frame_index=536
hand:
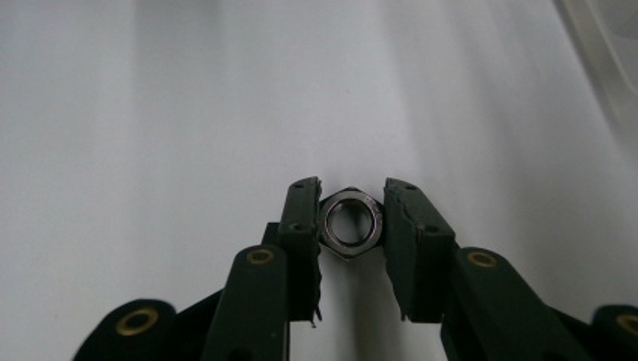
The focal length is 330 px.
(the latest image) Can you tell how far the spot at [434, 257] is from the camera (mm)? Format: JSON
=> {"result_mm": 70}
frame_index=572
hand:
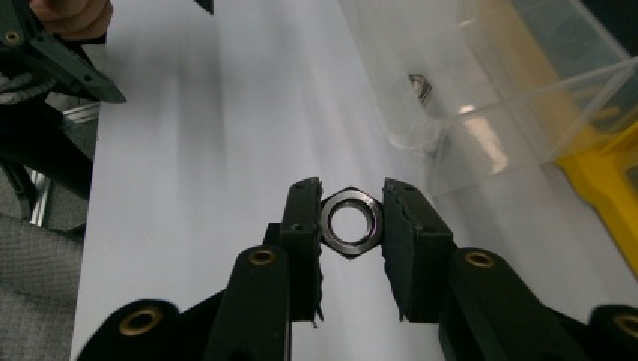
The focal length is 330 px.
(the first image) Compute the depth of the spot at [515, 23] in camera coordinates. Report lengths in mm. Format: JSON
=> {"result_mm": 129}
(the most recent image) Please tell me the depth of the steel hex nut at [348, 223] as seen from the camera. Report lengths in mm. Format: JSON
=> {"result_mm": 210}
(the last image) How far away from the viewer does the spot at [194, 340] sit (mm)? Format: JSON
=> {"result_mm": 63}
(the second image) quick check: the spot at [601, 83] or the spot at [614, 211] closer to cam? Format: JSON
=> {"result": "spot at [601, 83]"}
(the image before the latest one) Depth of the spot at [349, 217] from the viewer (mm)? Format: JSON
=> {"result_mm": 97}
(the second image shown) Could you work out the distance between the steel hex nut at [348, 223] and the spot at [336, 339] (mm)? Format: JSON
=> {"result_mm": 68}
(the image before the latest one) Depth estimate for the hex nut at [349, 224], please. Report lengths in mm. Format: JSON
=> {"result_mm": 96}
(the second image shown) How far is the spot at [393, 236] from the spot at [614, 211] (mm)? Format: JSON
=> {"result_mm": 153}
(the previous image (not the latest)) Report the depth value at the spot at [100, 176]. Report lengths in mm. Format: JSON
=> {"result_mm": 135}
